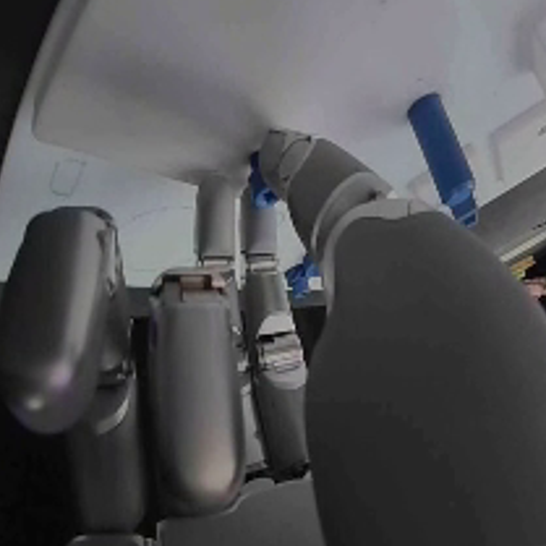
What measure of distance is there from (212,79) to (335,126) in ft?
0.180

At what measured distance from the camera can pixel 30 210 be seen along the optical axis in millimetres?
130

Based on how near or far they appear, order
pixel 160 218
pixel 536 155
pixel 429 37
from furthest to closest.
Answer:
pixel 536 155
pixel 160 218
pixel 429 37

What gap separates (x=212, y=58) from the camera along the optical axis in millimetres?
89

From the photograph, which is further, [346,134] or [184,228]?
[184,228]

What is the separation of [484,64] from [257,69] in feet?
0.378

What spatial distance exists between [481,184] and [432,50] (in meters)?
0.206

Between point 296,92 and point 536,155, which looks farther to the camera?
point 536,155

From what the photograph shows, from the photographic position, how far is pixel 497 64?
0.446 ft

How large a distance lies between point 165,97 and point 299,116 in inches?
1.88

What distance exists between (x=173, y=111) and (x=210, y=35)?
0.080 ft

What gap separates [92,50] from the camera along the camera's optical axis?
0.074 meters

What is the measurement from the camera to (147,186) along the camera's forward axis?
14.5 centimetres

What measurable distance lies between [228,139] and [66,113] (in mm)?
54

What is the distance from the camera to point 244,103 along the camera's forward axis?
4.19 inches

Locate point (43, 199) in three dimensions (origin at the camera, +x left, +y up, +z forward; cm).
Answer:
(9.5, 2.3, 12.8)

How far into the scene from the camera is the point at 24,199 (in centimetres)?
12.4

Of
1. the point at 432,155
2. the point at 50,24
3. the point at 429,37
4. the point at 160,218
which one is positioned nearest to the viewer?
the point at 50,24

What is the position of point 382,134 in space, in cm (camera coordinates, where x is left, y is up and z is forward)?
(-4.8, 5.0, 14.5)

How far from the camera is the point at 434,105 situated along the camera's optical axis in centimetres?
12.5

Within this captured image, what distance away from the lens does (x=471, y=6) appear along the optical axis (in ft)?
0.341

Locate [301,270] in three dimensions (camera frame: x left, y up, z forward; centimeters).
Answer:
(-2.4, 0.2, 29.0)

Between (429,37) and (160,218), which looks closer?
(429,37)
